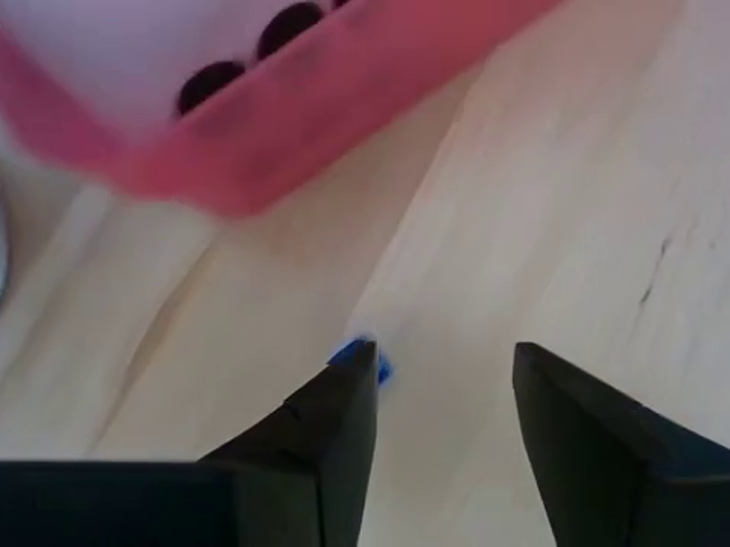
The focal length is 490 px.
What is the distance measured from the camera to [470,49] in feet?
0.485

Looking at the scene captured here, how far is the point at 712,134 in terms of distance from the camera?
146 mm

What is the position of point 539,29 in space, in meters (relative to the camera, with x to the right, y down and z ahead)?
(0.056, -0.078, 0.155)

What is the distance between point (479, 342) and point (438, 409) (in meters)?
0.023

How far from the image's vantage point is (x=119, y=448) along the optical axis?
144mm

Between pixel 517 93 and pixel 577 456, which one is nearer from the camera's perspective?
pixel 577 456

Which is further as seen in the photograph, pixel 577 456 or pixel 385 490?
pixel 385 490

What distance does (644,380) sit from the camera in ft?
0.447

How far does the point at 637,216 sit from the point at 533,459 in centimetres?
8.9

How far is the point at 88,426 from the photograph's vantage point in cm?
14.6

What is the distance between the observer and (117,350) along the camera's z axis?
0.488 feet

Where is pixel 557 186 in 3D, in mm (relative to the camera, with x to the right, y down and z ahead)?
(59, -27, 147)

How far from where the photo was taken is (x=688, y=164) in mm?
145

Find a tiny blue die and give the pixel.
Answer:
(385, 368)

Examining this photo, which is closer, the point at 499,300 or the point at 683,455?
the point at 683,455

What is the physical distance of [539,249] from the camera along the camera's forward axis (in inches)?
5.67

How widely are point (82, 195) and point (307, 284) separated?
0.076m

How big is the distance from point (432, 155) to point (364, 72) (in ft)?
0.117
